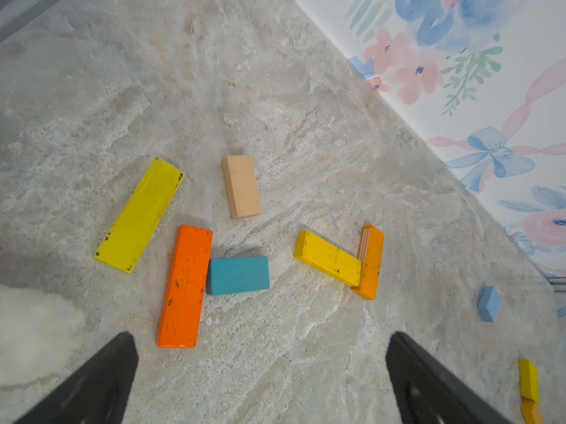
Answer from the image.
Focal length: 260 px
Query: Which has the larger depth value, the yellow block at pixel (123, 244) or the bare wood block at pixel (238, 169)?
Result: The bare wood block.
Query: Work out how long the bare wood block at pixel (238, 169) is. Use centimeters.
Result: 5.9 centimeters.
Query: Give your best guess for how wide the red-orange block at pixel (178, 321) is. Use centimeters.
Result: 3.0 centimeters.
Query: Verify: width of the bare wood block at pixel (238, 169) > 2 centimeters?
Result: Yes.
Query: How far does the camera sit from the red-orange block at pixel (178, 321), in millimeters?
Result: 207 millimeters.
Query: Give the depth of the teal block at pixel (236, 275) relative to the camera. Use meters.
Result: 0.240 meters.
